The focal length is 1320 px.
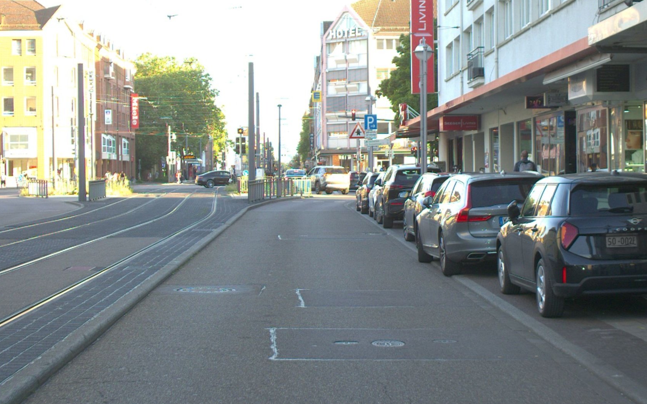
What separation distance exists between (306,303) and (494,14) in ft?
106

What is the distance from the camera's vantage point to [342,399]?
29.5 ft

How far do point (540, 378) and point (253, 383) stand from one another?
7.07ft

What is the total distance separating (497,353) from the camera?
11.1m

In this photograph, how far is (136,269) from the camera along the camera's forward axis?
18.9m

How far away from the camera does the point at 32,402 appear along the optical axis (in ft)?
28.0

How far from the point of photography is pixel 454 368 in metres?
10.3

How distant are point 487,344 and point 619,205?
234 centimetres

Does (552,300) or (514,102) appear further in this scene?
(514,102)

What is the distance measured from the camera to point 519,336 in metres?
12.4

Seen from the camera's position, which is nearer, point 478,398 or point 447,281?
point 478,398

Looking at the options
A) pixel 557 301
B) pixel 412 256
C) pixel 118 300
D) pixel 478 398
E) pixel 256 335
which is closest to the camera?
pixel 478 398

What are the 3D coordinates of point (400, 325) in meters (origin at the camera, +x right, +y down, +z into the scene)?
(0.77, 1.23, 13.26)

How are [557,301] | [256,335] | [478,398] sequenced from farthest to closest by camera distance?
[557,301]
[256,335]
[478,398]

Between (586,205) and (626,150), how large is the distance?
1444 centimetres

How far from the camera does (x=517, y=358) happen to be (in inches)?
427

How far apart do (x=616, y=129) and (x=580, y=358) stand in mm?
18785

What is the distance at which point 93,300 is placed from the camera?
1465 centimetres

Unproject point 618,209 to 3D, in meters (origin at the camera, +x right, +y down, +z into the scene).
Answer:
(2.91, 0.07, 13.05)

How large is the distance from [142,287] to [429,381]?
7124 millimetres

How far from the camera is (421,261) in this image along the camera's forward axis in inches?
876

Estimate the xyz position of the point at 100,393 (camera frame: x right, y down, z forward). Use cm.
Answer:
(-154, 131, 908)
